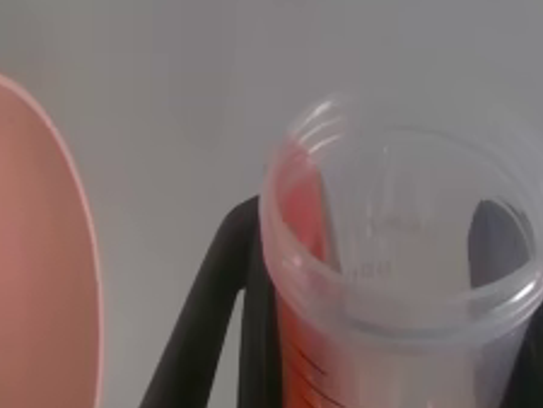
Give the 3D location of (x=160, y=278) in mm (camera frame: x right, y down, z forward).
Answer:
(-47, 32, 336)

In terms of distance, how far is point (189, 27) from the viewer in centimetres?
28.5

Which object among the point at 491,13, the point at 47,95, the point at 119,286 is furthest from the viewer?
the point at 119,286

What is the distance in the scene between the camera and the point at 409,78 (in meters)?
0.282

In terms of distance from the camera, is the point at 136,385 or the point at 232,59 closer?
the point at 232,59

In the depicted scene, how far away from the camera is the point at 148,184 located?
12.45 inches

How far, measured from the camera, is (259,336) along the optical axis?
9.7 cm

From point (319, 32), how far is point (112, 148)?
9.3 cm

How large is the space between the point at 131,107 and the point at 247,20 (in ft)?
0.185

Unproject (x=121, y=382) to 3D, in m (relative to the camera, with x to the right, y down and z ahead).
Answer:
(-0.069, 0.083, 0.365)

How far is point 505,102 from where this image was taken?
280 millimetres

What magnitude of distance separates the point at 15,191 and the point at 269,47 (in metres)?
0.100

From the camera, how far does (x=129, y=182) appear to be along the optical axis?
317 mm

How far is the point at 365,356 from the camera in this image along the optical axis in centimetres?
9.2

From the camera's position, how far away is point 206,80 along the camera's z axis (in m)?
0.293

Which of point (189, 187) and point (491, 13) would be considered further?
point (189, 187)

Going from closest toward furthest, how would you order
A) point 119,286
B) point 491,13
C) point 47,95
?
1. point 491,13
2. point 47,95
3. point 119,286

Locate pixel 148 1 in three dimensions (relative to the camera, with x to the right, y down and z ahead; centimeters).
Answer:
(-4.3, -7.1, 28.3)

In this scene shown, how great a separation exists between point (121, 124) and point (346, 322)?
22.9 cm

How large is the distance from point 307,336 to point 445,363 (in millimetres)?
17

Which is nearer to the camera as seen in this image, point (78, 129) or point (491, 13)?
point (491, 13)

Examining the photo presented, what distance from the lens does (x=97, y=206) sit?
32.3 centimetres
